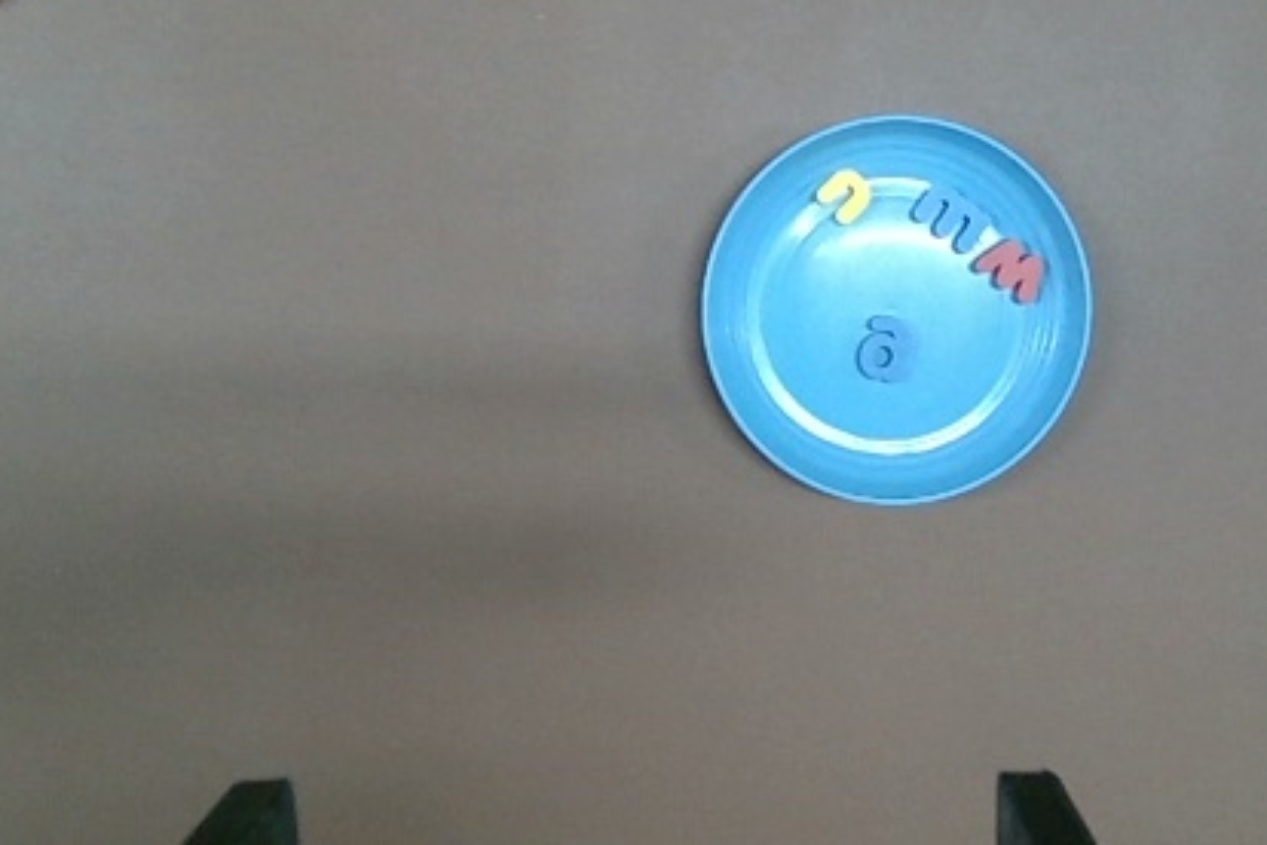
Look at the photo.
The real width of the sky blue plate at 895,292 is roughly 8 inches.
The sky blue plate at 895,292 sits 24 inches from the camera.
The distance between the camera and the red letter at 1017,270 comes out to 24 inches.
